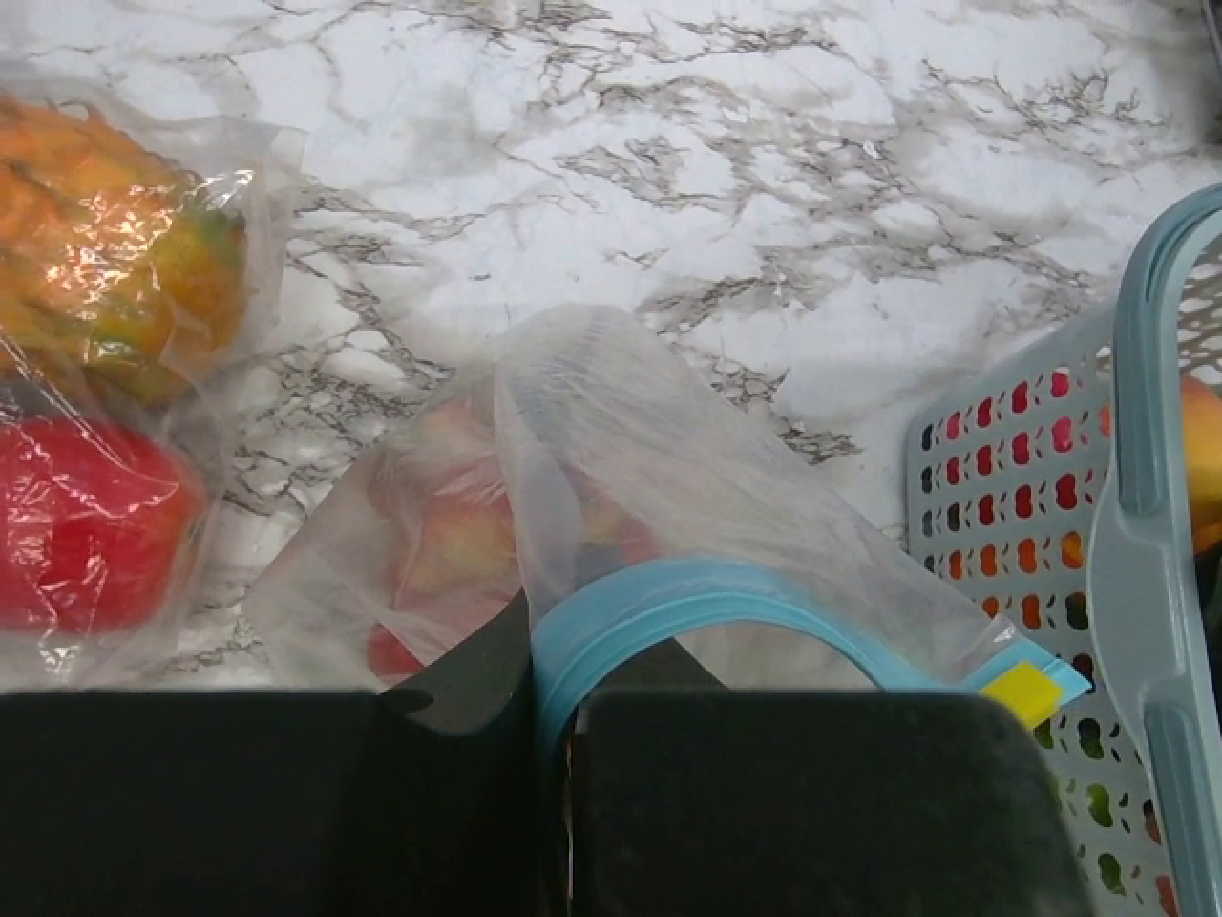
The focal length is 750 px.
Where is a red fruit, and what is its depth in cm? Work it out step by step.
Location: (104, 507)
Edge pixels: (103, 423), (103, 631)
Size in the image = 631 − 423 = 208 px
True size ≈ 7.0 cm
Depth = focal length × true size ÷ size in the image = 750 × 7.0 ÷ 208 = 25.2 cm
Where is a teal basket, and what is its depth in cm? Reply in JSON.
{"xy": [1045, 469], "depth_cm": 28.1}
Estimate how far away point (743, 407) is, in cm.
38.5
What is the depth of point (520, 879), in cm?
6.7
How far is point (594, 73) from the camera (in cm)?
40.5
